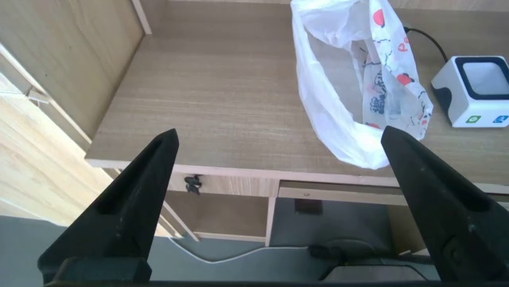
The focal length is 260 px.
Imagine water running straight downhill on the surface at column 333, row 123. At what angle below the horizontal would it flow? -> 85°
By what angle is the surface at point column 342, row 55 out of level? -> 4°
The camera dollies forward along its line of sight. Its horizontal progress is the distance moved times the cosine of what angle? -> 56°
